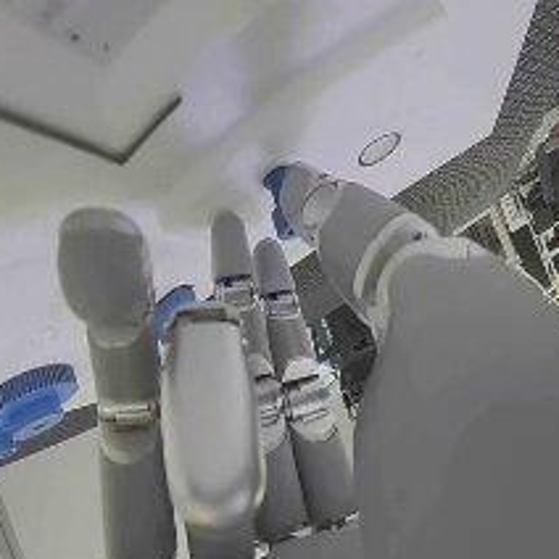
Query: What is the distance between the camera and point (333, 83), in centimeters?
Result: 10.2 cm
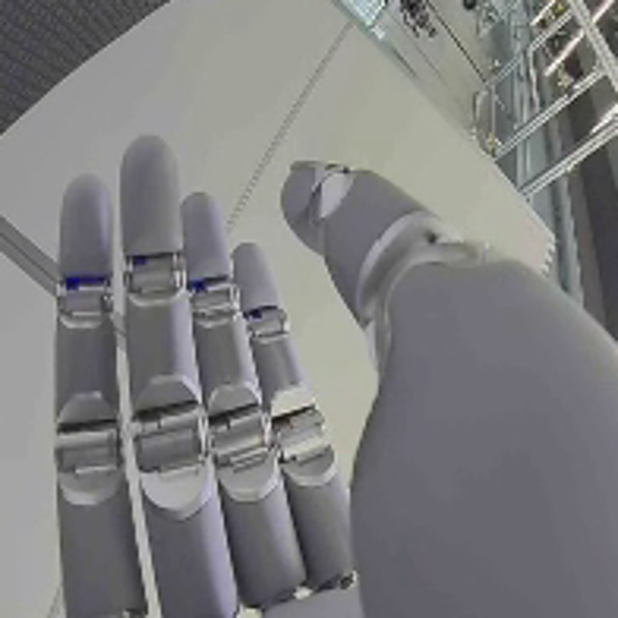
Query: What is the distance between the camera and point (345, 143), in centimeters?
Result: 117.5 cm
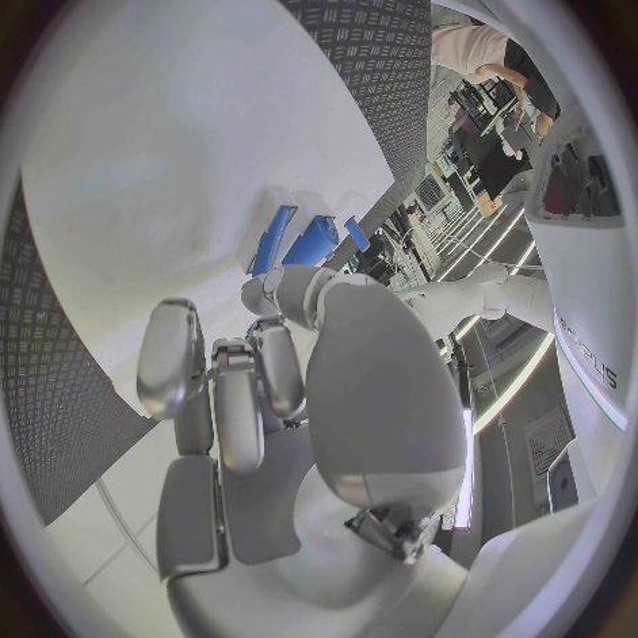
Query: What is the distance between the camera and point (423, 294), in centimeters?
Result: 37.1 cm
